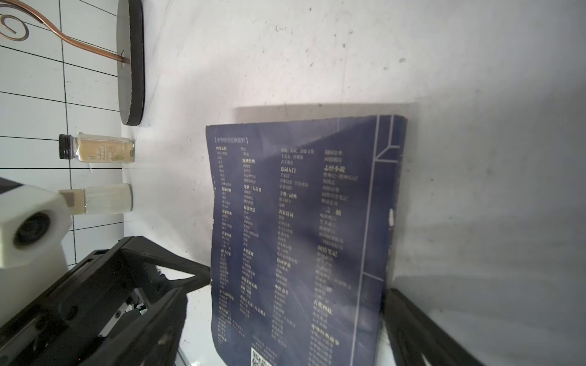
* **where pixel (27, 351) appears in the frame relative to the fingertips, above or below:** below
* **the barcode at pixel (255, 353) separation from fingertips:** 7 cm
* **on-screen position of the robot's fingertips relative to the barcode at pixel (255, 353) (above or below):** above
